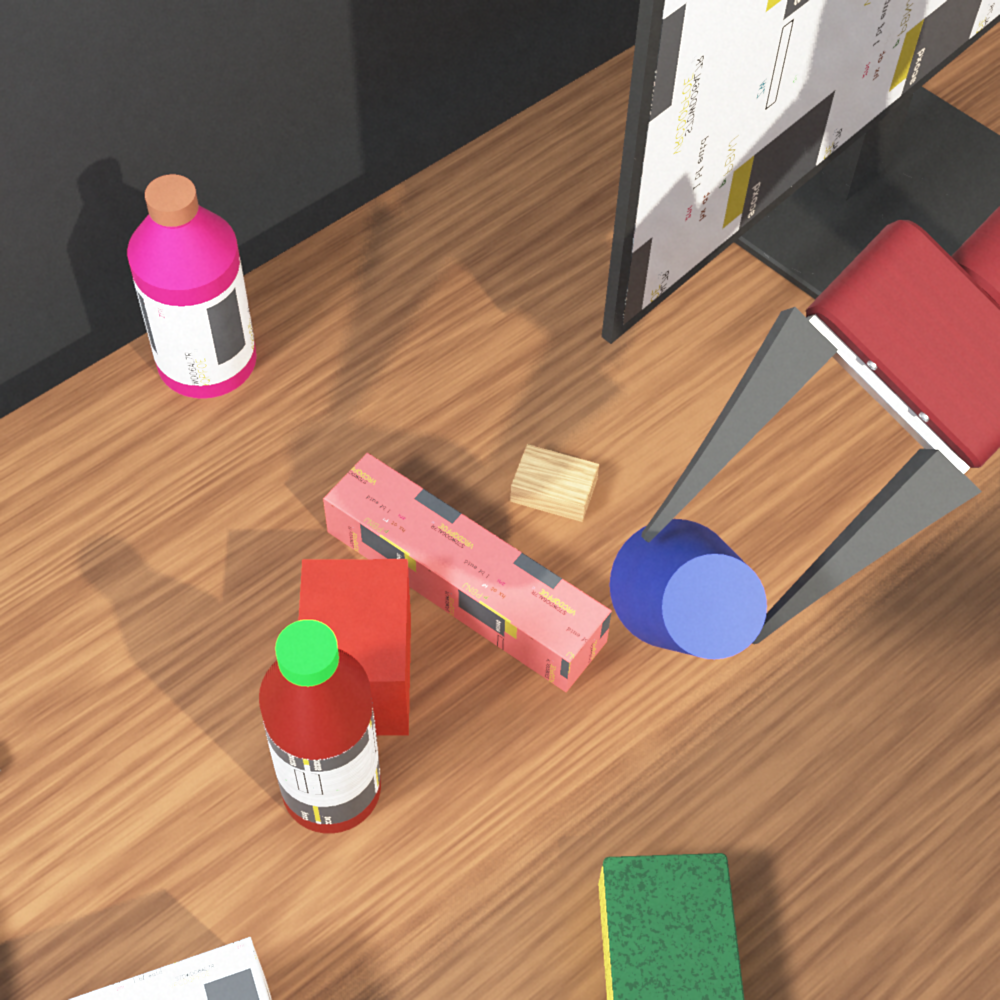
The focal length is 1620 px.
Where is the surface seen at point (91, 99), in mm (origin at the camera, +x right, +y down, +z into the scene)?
(-258, -253, 1024)

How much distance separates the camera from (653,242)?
37.21 inches

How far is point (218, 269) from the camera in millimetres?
998

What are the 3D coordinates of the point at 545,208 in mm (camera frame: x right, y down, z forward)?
(33, -213, 1185)

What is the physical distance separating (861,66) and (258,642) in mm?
518

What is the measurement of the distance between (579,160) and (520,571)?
0.383 meters

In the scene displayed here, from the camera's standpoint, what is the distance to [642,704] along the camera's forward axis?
38.35 inches

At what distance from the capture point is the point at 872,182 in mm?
1191

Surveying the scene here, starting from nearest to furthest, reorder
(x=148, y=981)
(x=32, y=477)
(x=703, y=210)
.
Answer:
1. (x=148, y=981)
2. (x=703, y=210)
3. (x=32, y=477)

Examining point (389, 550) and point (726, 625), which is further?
point (389, 550)

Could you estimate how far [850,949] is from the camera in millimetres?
897

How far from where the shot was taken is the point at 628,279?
3.125 ft

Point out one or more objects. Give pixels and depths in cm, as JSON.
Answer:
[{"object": "cup", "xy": [687, 592], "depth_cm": 70.4}, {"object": "bottle", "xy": [321, 730], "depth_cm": 81.8}]

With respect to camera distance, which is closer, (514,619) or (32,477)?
(514,619)

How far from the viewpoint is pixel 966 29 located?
1114 mm

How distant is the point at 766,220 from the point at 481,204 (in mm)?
207

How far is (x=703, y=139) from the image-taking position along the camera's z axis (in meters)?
0.908

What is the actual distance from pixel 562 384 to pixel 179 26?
0.339 metres
